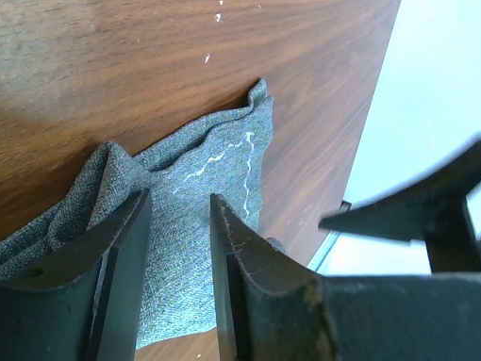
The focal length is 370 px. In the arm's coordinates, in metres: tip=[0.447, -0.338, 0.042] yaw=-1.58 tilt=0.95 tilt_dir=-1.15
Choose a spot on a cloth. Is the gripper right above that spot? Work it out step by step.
Cloth: at (213, 155)
Spot straight below the gripper: (145, 181)
Error right in the picture ≈ 0.049 m
Error up in the picture ≈ -0.011 m (as if seen from straight overhead; perspective puts the point's pixel above the landing spot)
Picture right, in the arm's axes = (cos(yaw), sin(yaw)) = (cos(-1.58), sin(-1.58)) = (-0.009, -1.000)
Picture up, in the arm's axes = (-sin(yaw), cos(yaw)) = (1.000, -0.009)
Move = error right × picture right + error up × picture up = 0.049 × (-0.009, -1.000) + (-0.011) × (1.000, -0.009) = (-0.011, -0.049) m
Goal = tip + move = (0.447, -0.338) + (-0.011, -0.049) = (0.436, -0.387) m
Length of the move = √((-0.011)² + (-0.049)²) = 0.050 m
Lined up (within 0.02 m)? 0.050 ≥ 0.02, so no
